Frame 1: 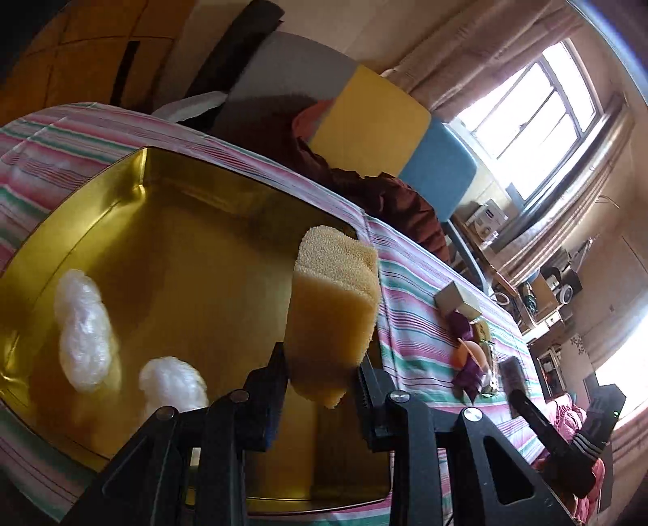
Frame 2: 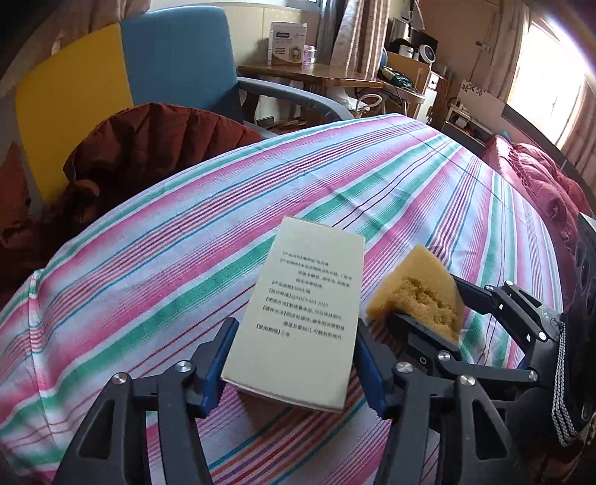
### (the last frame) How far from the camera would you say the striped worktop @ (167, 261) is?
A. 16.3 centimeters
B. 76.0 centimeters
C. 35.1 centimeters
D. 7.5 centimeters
A

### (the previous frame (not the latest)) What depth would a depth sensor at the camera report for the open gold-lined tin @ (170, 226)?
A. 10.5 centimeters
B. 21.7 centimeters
B

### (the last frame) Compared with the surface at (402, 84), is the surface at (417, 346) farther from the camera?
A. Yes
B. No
B

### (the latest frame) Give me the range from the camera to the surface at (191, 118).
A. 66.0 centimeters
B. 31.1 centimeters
B

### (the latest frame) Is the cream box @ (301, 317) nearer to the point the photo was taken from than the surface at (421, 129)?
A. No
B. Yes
B

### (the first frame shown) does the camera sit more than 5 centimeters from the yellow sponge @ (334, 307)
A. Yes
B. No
A

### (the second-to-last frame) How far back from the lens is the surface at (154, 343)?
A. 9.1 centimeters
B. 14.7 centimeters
B

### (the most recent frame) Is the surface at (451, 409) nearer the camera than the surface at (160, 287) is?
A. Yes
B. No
A

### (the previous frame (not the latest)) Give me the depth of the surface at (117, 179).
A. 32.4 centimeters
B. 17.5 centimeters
B

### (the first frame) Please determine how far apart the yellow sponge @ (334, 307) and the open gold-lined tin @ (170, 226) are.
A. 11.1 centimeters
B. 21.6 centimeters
B

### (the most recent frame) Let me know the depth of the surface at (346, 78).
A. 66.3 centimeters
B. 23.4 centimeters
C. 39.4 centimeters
A

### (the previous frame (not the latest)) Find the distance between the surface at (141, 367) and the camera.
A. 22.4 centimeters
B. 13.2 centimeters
B

